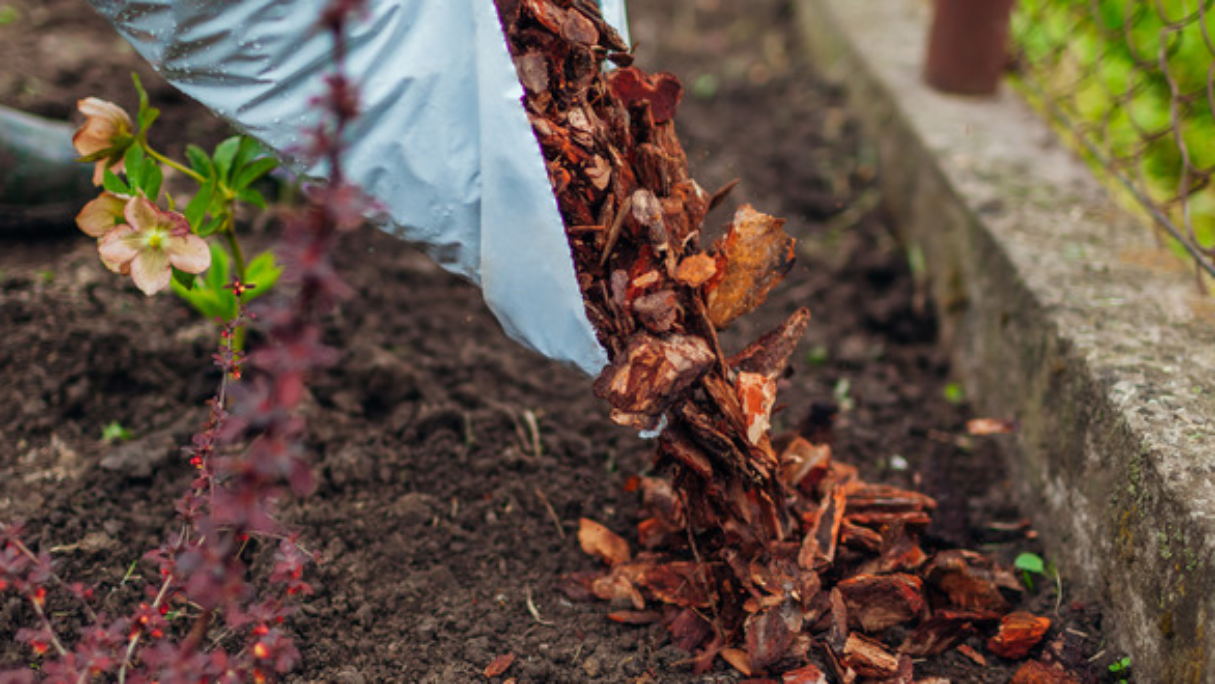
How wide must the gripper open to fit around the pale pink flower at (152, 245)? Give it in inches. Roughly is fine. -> roughly 2 inches
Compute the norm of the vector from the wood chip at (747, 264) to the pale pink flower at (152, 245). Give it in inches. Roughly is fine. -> Straight line: 12 inches.
